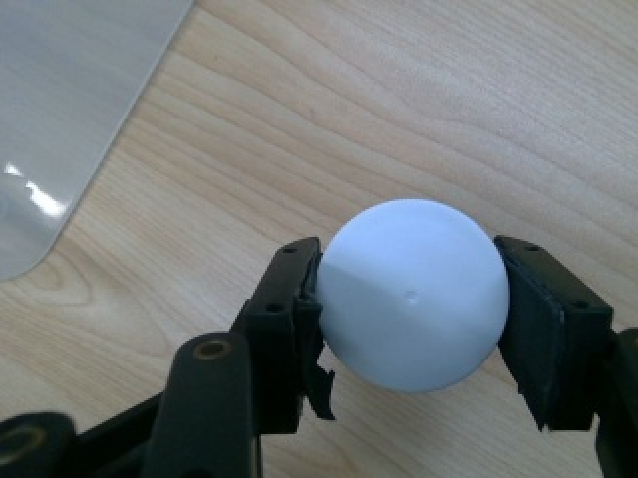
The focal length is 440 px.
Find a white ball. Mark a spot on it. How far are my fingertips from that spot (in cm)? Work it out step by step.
Where the fingertips would meet: at (404, 264), depth ≈ 11.2 cm
White ball: at (413, 281), depth ≈ 8.7 cm
Forward = object depth − fingertip depth = 8.7 − 11.2 = -2.5 cm
Right of the fingertips ≈ 0.0 cm
Down from the fingertips ≈ 0.2 cm
Distance = √(forward² + right² + down²) = √((-2.5)² + 0.0² + 0.2²) = 2.5 cm
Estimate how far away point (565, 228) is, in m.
0.152
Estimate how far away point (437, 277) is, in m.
0.088
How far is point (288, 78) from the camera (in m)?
0.161
